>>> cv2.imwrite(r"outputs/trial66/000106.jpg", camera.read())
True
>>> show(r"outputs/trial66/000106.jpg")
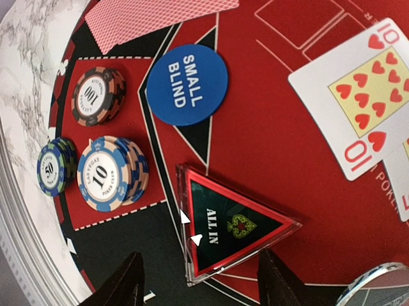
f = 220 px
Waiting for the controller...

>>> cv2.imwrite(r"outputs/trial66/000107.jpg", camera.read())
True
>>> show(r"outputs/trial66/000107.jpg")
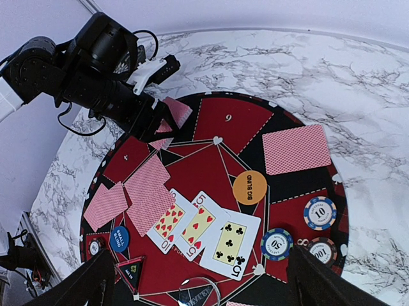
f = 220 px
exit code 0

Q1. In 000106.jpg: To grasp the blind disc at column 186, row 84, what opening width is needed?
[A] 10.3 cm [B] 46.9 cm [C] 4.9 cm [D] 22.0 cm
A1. C

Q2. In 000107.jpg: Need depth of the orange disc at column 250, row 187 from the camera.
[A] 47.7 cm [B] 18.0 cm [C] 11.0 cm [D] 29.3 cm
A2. D

